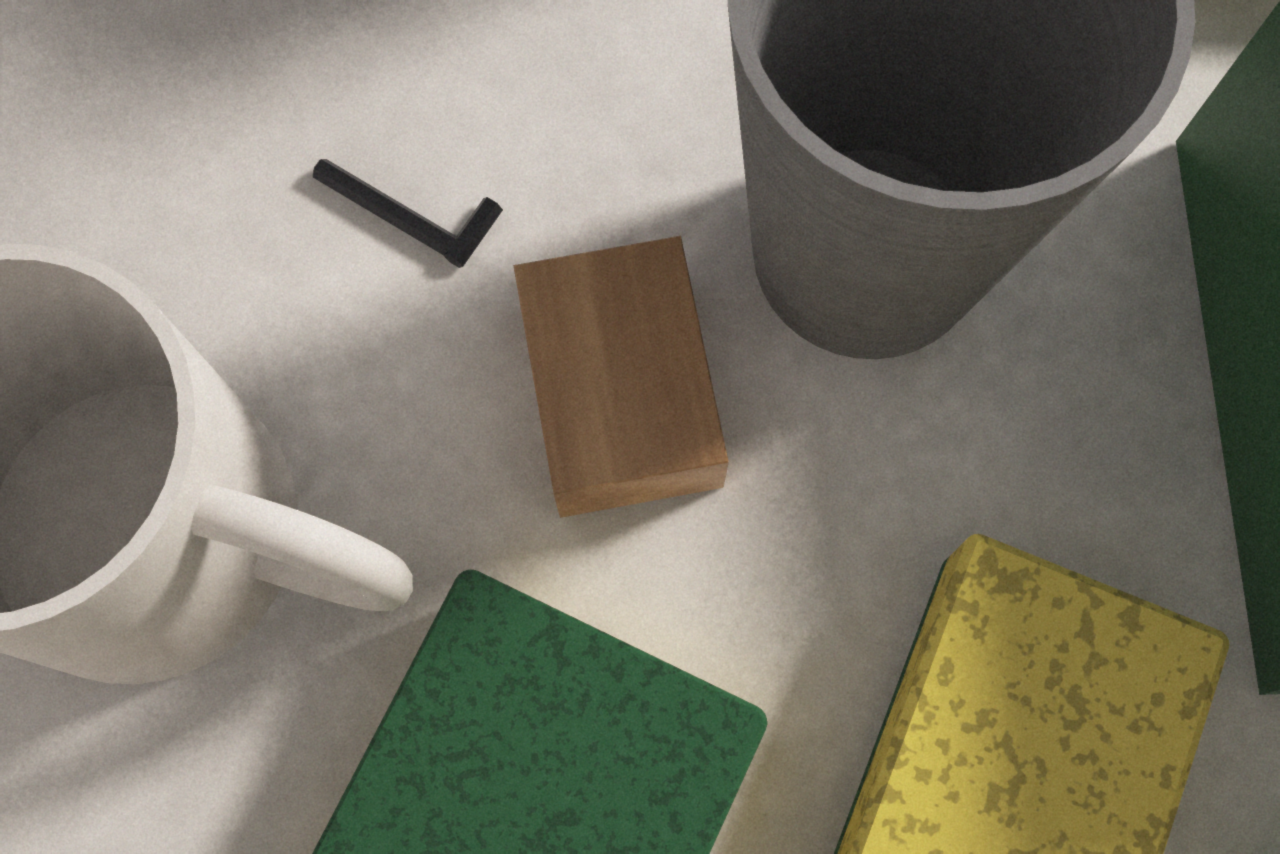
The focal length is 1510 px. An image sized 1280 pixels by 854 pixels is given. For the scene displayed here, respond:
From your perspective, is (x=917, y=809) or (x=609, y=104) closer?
(x=917, y=809)

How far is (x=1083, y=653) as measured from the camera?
0.31m

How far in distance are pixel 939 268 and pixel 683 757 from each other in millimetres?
109

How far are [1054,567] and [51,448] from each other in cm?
22.4

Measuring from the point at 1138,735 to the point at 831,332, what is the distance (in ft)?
0.35

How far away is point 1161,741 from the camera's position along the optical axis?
0.30m

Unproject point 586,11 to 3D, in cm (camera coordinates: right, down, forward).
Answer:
(-1.3, -10.5, 38.0)

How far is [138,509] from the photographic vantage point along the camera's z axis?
342 mm

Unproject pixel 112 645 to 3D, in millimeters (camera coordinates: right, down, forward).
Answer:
(-101, 42, 290)

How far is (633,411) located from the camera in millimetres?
327

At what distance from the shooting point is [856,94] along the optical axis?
13.48 inches

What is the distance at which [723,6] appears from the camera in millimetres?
380

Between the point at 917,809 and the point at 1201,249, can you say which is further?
the point at 1201,249

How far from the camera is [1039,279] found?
360 mm

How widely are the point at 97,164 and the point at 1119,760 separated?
0.892ft

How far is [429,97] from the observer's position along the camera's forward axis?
37.4cm

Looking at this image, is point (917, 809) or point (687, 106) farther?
point (687, 106)
